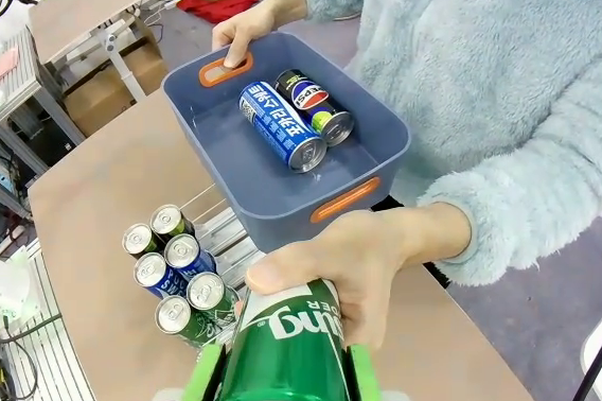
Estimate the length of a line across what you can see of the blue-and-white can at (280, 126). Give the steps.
Actual span ≈ 4.8 cm
Opposite edges: (266, 140), (296, 112)
Span in the image = sqrt((296 - 266)^2 + (140 - 112)^2) = 41 px
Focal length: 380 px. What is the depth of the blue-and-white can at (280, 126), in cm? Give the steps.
Depth = focal length * actual span / span in the image = 380 * 4.8 / 41 = 44.5 cm
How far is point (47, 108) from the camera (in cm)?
152.2
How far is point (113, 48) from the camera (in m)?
1.487
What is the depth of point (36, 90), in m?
1.402
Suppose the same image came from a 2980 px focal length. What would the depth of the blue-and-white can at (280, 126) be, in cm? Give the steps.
Depth = focal length * actual span / span in the image = 2980 * 4.8 / 41 = 348.9 cm
